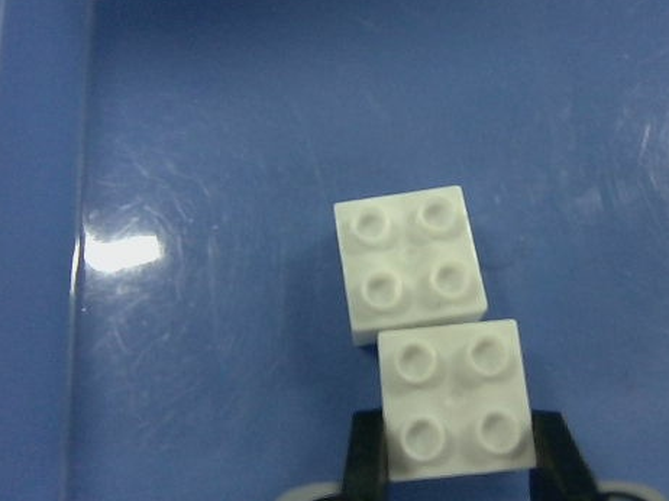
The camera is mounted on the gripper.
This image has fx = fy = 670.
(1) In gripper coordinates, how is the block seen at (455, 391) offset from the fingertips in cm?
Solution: Left by 0.2 centimetres, then up by 2.2 centimetres, then back by 1.4 centimetres
